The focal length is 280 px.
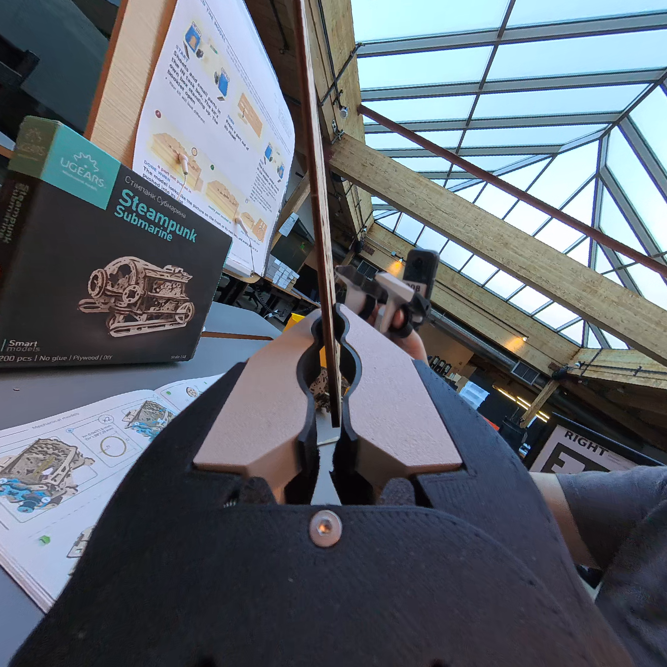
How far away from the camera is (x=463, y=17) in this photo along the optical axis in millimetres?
3466

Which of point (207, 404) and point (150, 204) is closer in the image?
point (207, 404)

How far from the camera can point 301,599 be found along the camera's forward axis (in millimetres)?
42

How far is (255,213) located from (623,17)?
218.99 inches

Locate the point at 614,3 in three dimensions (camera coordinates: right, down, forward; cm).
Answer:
(312.7, -367.6, 311.9)

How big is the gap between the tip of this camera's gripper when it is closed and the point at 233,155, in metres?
0.378

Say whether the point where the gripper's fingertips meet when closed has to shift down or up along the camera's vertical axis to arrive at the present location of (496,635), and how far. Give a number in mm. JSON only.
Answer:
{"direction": "down", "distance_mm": 56}

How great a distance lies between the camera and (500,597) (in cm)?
4.2

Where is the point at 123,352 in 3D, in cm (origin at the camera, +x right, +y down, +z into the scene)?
(-20.6, 1.8, 27.6)

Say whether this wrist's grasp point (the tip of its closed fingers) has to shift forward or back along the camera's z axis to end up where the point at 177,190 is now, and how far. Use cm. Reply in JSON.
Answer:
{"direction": "forward", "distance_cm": 18.2}

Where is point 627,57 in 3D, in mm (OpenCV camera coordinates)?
(3728, -3490, 3543)

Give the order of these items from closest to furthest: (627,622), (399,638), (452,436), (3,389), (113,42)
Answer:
(399,638) → (452,436) → (3,389) → (113,42) → (627,622)

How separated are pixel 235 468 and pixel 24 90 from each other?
4556 millimetres

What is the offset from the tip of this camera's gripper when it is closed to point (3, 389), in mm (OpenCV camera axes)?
(-228, 53, 41)

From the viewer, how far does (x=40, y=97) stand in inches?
105.99

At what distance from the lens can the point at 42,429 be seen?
0.609ft

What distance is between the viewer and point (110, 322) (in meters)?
0.255

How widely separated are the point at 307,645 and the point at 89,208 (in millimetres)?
283

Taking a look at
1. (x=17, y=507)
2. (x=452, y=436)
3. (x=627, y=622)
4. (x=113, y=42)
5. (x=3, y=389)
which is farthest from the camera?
(x=627, y=622)

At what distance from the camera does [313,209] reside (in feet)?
0.328

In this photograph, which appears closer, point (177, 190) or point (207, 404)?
point (207, 404)

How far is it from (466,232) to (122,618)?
16.432ft

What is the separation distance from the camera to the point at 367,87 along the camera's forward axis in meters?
4.555

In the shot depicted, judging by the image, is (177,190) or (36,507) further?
(177,190)

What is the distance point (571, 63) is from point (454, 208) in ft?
7.178

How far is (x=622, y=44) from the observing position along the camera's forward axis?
341.4 cm

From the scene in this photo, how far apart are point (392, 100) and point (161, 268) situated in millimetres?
5959
